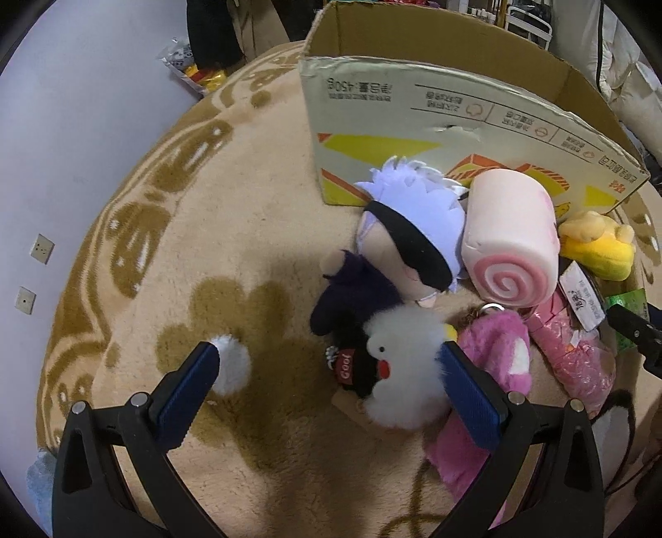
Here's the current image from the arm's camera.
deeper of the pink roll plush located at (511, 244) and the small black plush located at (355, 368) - The small black plush
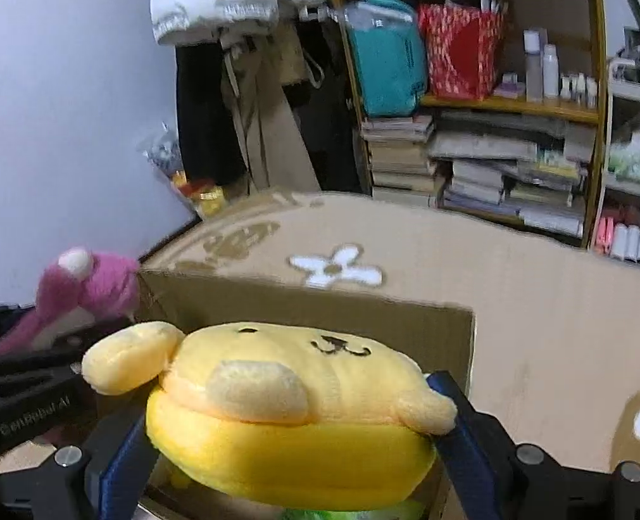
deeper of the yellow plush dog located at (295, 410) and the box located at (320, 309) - The box
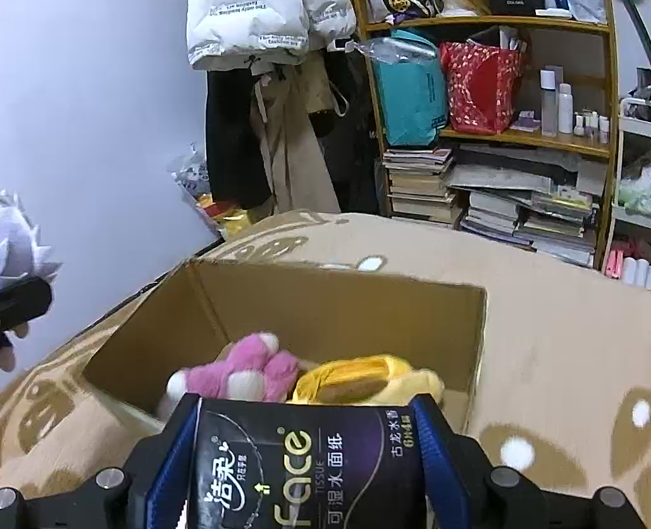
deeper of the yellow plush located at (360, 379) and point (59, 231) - Point (59, 231)
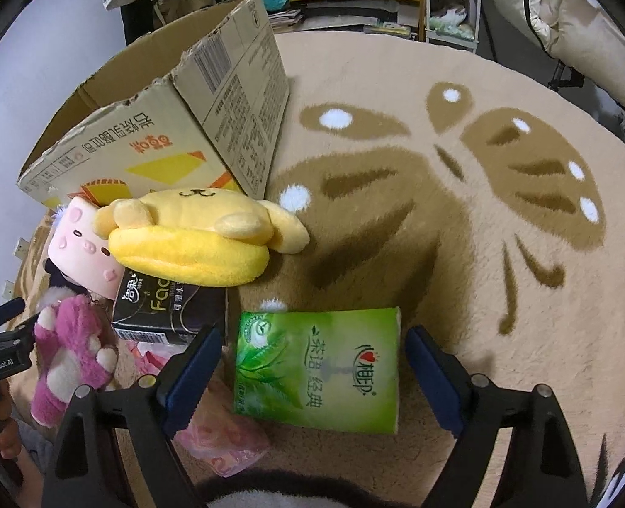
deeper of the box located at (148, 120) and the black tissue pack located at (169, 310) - The black tissue pack
